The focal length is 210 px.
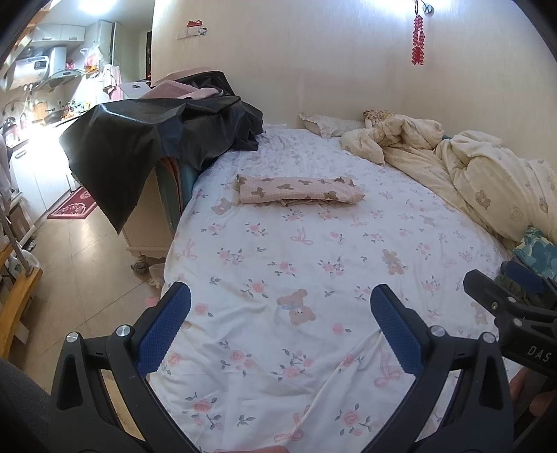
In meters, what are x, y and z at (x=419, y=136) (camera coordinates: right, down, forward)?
(0.720, -0.453, 0.864)

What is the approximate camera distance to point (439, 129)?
826 mm

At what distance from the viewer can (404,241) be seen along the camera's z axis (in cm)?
46.7

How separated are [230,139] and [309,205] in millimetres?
473

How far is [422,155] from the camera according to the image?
2.809 ft

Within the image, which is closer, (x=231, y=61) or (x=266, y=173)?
(x=266, y=173)

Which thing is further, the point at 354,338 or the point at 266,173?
the point at 266,173

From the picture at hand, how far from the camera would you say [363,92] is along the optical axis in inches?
56.21

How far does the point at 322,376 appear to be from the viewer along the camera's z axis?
221mm

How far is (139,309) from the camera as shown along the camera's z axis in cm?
74.8

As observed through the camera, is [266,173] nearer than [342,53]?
Yes

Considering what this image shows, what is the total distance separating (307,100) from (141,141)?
141.5cm

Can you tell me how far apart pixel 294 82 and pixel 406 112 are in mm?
1044

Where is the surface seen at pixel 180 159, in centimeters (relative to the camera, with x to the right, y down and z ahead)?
(-22.6, -14.8, 43.7)

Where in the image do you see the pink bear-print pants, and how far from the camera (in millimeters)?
(298, 192), 559 millimeters

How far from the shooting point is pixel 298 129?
146.1 centimetres

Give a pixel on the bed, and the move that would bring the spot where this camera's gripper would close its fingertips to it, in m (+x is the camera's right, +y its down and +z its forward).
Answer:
(279, 251), offset (-0.001, 0.019, 0.289)

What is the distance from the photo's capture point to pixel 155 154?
37.7cm

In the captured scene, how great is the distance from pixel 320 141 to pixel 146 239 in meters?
1.07
